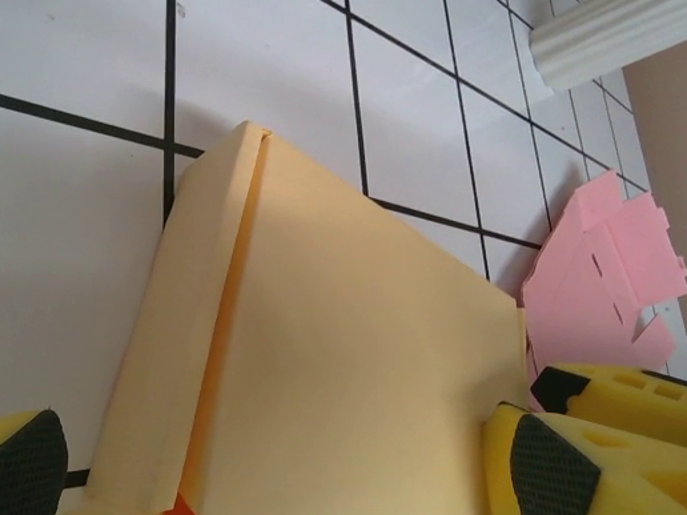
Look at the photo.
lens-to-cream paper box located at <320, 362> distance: 5 inches.
